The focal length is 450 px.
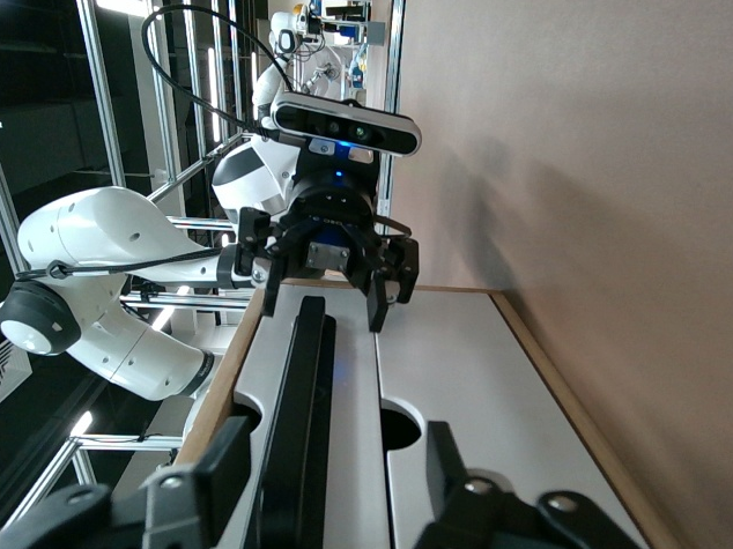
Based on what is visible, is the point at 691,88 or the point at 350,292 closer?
the point at 691,88

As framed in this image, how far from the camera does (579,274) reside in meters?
0.255

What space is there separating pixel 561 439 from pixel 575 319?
7.2 cm

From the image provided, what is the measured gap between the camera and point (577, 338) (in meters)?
0.254

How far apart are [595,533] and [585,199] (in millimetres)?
201

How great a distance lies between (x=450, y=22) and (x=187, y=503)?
0.678 m

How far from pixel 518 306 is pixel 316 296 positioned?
15.4 cm

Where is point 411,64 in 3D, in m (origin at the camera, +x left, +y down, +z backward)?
(-0.096, -0.453, -0.961)

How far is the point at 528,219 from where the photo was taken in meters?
0.332

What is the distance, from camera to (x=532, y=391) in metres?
0.256

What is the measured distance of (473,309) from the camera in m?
0.342

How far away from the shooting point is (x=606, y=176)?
23.3 centimetres

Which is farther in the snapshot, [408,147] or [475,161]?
[475,161]

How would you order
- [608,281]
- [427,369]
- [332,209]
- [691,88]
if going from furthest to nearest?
1. [332,209]
2. [427,369]
3. [608,281]
4. [691,88]

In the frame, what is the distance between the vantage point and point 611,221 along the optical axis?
22.7 cm

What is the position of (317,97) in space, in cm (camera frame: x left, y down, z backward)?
(3.4, -12.4, -31.4)

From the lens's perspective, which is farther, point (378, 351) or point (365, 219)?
point (365, 219)

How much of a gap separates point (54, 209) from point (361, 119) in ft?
1.231

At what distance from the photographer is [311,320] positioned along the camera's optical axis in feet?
0.934

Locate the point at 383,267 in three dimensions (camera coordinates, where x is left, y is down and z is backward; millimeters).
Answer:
(-11, -5, -304)

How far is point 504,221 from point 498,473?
0.233m

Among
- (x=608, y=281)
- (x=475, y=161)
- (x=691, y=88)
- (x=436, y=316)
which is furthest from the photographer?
(x=475, y=161)

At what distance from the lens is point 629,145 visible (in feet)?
0.703
